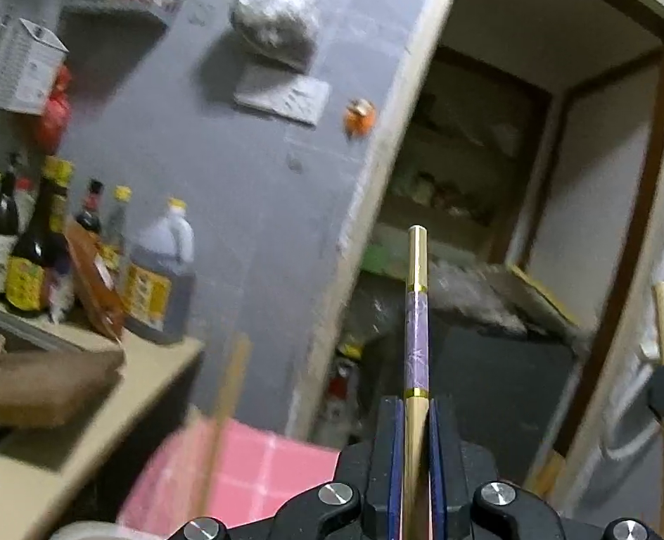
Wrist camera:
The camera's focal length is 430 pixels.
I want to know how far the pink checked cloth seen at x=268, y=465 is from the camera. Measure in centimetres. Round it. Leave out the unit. 45
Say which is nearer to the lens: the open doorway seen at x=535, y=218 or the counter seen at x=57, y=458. counter
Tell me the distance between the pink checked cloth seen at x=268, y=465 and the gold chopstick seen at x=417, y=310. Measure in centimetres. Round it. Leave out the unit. 39
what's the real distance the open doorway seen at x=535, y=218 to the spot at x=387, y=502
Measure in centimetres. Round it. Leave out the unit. 214
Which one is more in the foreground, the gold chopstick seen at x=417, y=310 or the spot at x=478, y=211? gold chopstick seen at x=417, y=310
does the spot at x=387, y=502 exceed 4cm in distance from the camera yes
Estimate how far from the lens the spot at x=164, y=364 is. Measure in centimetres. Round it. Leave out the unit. 67
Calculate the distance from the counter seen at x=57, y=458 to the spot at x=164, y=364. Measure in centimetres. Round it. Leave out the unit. 33
